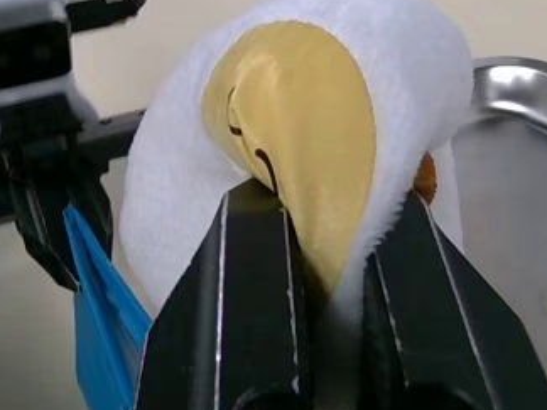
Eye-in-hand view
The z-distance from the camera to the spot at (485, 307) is 0.07 m.
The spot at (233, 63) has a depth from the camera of 0.09 m.
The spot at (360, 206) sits 0.07 m from the camera.
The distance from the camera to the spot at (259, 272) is 0.07 m.
